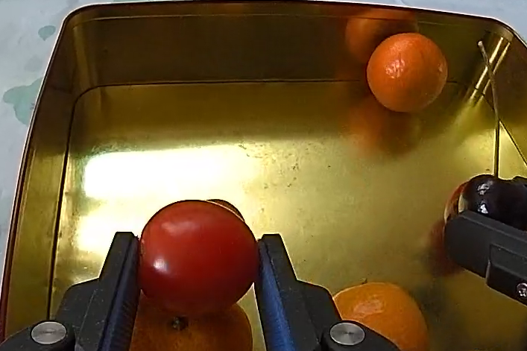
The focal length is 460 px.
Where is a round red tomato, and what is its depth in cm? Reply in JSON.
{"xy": [199, 253], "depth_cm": 10.1}
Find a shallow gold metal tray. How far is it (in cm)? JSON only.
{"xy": [249, 104], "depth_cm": 22.6}
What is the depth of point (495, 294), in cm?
15.3
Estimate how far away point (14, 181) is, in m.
0.189
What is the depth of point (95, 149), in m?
0.203
